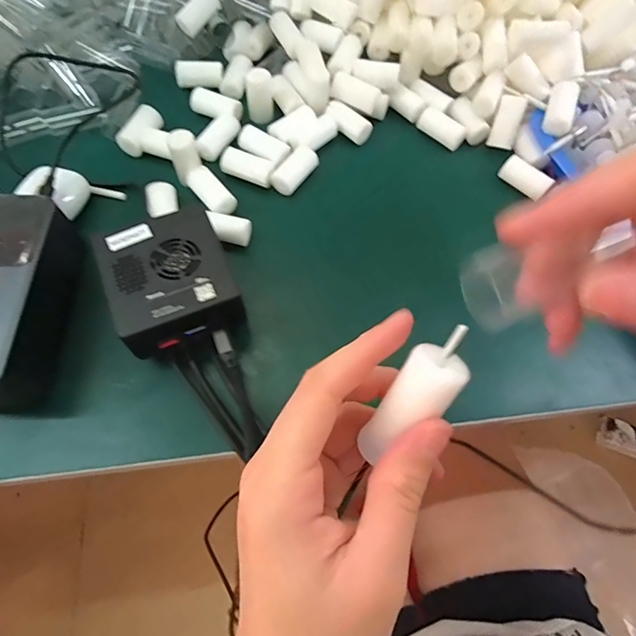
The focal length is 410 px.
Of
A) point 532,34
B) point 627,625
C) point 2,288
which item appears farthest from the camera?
point 627,625

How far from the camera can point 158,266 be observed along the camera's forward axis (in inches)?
9.89

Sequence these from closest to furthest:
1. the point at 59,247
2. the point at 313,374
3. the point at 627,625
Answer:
the point at 313,374, the point at 59,247, the point at 627,625

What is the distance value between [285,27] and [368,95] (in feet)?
0.357

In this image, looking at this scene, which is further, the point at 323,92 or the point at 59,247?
the point at 323,92

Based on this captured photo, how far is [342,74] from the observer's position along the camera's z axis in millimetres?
356

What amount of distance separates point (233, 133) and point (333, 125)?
0.282 feet

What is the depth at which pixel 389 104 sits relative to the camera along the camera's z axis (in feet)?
1.247

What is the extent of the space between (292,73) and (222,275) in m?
0.237

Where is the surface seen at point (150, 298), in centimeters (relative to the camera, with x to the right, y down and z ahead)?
(-9.8, -1.1, 24.1)

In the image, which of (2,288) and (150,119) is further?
(150,119)

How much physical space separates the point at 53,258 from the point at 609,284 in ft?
0.998

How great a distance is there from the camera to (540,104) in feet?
1.144

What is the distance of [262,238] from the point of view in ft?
1.083

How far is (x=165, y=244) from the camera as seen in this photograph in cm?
25.8

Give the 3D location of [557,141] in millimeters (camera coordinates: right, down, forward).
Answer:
(193, -142, 330)

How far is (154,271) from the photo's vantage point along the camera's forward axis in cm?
25.0

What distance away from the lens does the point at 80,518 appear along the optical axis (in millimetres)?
896

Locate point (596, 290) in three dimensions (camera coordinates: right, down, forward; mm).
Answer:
(83, -8, 122)

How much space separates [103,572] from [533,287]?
1083 mm

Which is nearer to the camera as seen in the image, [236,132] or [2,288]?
[2,288]

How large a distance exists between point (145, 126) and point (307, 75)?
146 millimetres

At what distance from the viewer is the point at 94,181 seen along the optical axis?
0.333m
